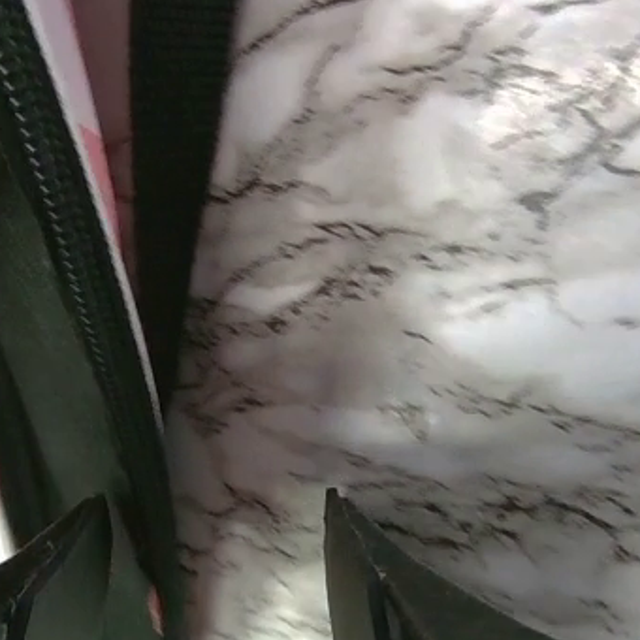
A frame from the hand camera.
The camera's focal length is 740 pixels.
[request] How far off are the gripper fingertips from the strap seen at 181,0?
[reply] That's about 3.8 inches.
